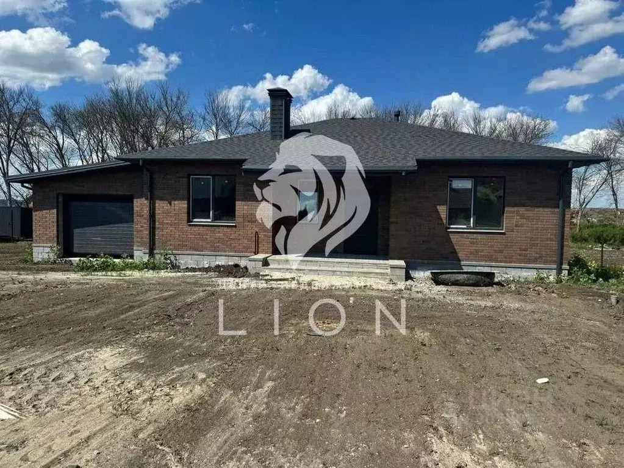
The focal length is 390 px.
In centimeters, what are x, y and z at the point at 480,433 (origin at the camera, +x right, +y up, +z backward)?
(134, -158, -312)

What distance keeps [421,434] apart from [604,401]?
6.32ft

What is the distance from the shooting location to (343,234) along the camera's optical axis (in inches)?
470

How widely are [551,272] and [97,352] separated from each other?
407 inches

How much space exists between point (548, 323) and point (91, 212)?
42.3ft

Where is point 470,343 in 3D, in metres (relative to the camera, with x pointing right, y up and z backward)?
(2.10, -1.44, -5.21)

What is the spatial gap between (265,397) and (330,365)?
38.1 inches

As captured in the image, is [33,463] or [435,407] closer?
[33,463]

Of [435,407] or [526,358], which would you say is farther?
[526,358]

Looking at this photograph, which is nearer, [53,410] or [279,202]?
[53,410]

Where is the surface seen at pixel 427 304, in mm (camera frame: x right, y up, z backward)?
(2169, -1313, -7379)

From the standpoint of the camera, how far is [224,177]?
11508 millimetres

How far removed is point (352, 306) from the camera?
7102 millimetres

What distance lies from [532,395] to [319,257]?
24.6ft

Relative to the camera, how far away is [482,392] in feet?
12.5

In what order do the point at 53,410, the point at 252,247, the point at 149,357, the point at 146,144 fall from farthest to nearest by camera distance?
the point at 146,144
the point at 252,247
the point at 149,357
the point at 53,410

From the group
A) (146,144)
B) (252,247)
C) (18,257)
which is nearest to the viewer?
(252,247)

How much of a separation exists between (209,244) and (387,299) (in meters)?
6.02

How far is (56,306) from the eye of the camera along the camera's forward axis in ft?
22.9

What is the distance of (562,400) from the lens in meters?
3.66

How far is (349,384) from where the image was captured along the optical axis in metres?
3.98

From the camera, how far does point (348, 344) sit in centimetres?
511

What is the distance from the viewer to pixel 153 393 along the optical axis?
375cm
